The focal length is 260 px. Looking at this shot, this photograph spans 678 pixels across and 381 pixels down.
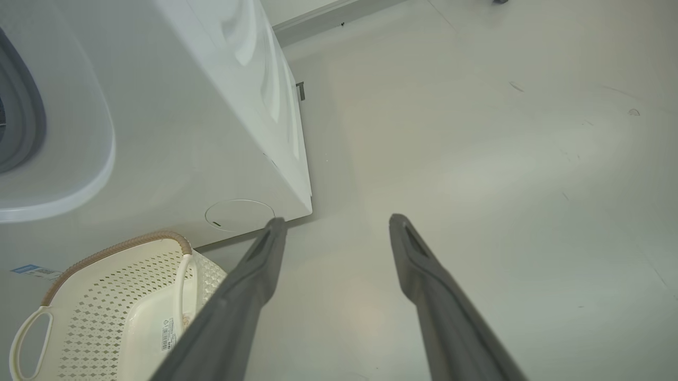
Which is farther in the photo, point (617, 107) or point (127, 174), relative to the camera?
point (617, 107)

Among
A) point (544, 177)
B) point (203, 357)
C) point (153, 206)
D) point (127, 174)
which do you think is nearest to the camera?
point (203, 357)

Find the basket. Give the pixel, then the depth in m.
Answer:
(90,313), 0.436 m

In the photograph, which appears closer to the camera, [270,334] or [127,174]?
[127,174]

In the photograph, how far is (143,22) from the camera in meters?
0.186

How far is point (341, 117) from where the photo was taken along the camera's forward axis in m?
0.633

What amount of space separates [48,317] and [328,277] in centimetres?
44.7

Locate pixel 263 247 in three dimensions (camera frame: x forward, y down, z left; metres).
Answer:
(0.090, 0.020, 0.025)

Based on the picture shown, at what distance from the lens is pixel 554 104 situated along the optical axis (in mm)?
502

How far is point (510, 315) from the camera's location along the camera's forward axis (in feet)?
1.139

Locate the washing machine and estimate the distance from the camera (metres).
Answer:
(175, 132), 0.274 metres

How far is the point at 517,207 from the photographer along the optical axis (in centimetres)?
42.0

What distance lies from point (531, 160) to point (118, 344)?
0.821 m

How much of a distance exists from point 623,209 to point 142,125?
2.137ft

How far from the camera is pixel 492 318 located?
1.149ft

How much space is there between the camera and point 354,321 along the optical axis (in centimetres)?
39.5

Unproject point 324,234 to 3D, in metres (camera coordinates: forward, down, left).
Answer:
(0.483, 0.084, 0.022)

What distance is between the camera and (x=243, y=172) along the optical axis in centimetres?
34.7

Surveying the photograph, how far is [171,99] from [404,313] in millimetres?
397
